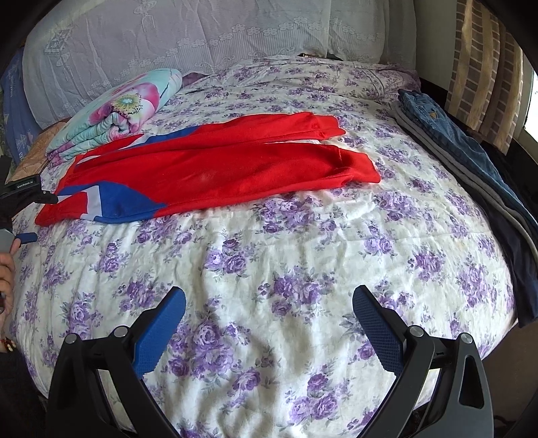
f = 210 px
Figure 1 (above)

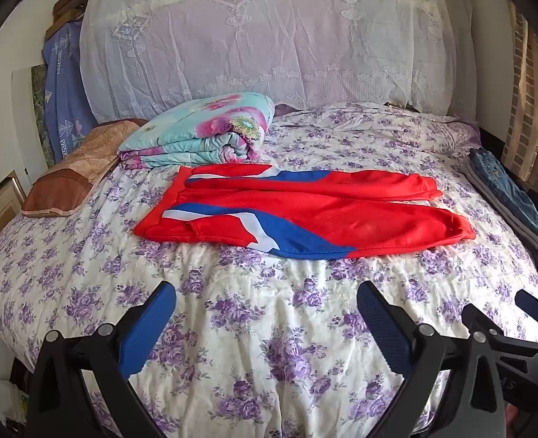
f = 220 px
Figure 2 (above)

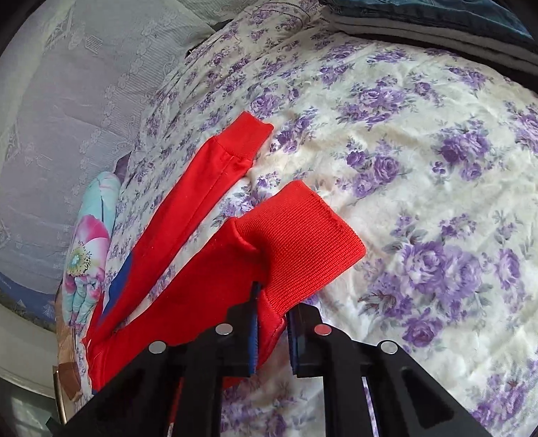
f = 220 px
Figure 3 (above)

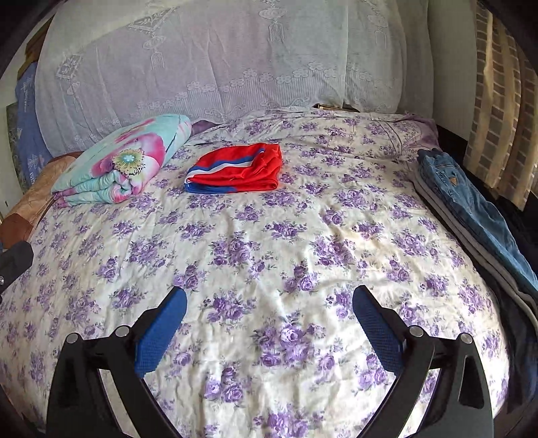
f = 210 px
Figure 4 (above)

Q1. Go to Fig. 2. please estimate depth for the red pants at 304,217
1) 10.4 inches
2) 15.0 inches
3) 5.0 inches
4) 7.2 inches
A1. 2

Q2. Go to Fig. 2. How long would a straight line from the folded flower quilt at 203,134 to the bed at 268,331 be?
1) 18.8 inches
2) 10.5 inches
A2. 1

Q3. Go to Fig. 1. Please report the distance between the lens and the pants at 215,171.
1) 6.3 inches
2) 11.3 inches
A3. 2

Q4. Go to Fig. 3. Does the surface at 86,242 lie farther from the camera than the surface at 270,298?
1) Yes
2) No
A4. 1

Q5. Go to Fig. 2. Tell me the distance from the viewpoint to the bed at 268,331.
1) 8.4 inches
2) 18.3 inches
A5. 1

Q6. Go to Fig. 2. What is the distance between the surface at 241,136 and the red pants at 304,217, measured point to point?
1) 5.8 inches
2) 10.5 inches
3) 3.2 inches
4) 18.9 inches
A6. 2

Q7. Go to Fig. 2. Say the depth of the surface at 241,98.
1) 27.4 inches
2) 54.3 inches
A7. 1

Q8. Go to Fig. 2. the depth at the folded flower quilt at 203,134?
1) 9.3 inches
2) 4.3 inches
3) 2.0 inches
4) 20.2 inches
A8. 4

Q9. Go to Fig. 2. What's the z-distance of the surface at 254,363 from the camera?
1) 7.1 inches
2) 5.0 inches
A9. 1

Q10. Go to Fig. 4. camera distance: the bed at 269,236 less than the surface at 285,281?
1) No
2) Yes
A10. 1

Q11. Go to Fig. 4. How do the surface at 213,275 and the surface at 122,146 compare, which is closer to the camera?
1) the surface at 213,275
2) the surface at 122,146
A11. 1

